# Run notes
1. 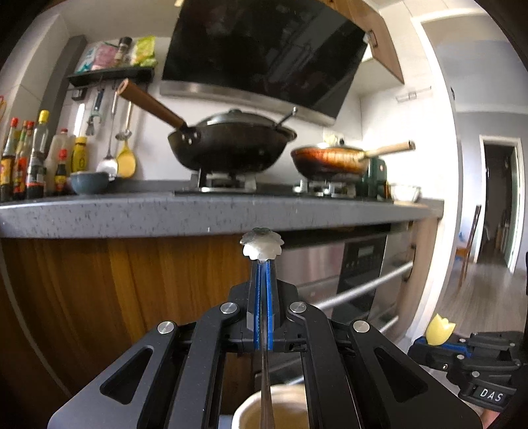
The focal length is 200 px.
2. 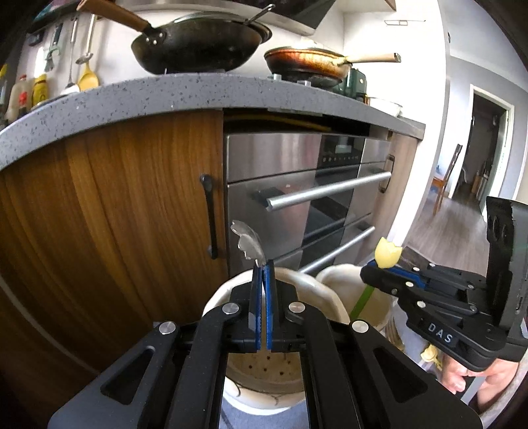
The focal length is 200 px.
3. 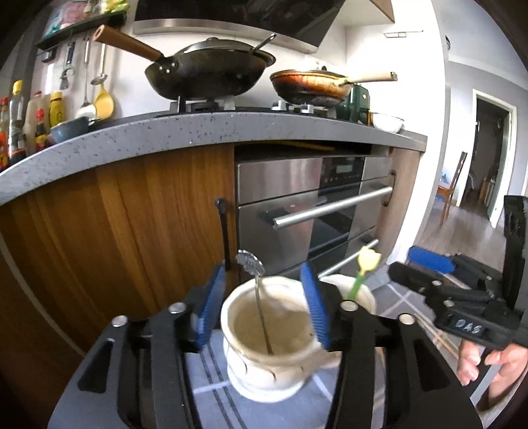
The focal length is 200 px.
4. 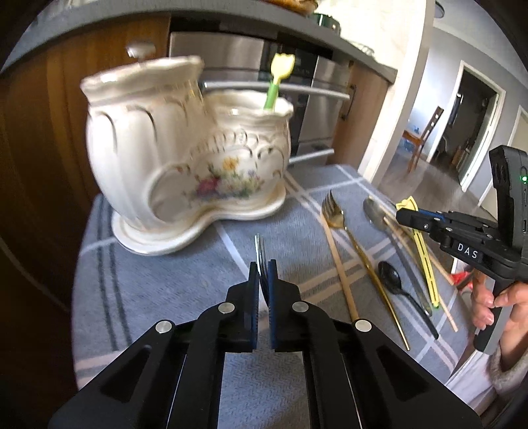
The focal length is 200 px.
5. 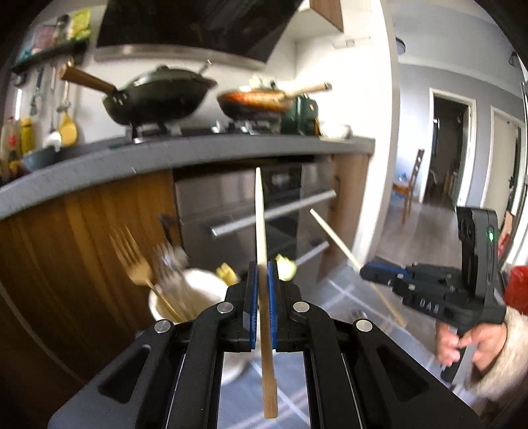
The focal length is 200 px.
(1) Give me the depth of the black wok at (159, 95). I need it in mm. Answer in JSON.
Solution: {"result_mm": 396}
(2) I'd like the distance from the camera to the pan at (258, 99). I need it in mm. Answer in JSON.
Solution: {"result_mm": 630}
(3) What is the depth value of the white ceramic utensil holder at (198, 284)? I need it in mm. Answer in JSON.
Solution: {"result_mm": 215}
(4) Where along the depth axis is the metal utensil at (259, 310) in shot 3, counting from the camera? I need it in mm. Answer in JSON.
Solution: {"result_mm": 163}
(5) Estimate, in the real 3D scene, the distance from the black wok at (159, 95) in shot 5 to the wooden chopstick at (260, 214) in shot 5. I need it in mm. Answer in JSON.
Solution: {"result_mm": 469}
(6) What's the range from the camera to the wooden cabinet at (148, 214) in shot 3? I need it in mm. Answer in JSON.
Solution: {"result_mm": 273}
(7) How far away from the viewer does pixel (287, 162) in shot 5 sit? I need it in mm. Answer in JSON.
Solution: {"result_mm": 586}
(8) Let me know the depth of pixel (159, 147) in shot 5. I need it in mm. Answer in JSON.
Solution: {"result_mm": 288}
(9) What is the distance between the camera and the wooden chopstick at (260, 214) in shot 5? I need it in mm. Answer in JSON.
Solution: {"result_mm": 157}
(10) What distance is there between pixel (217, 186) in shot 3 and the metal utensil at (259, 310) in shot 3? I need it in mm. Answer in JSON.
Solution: {"result_mm": 216}
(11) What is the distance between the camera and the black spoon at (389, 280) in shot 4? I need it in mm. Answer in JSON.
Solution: {"result_mm": 172}
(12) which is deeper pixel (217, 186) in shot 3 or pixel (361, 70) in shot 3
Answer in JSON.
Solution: {"result": "pixel (361, 70) in shot 3"}
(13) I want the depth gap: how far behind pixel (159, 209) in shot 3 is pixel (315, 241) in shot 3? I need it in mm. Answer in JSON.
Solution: {"result_mm": 261}
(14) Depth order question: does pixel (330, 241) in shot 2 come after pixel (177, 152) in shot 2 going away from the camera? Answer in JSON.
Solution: {"result": true}
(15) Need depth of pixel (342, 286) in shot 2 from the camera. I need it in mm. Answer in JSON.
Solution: {"result_mm": 190}
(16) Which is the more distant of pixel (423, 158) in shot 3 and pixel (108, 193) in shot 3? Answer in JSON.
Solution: {"result": "pixel (423, 158) in shot 3"}
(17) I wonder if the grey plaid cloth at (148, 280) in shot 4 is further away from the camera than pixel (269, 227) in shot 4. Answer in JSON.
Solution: {"result": false}
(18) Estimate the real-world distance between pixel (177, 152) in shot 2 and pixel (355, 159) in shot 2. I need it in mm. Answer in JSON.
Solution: {"result_mm": 438}
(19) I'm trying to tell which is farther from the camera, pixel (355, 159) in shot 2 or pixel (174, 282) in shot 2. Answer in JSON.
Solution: {"result": "pixel (355, 159) in shot 2"}
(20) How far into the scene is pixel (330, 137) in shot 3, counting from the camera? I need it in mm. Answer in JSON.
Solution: {"result_mm": 368}
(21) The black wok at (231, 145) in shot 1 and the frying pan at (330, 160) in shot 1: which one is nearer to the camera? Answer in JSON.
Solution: {"result": "black wok"}
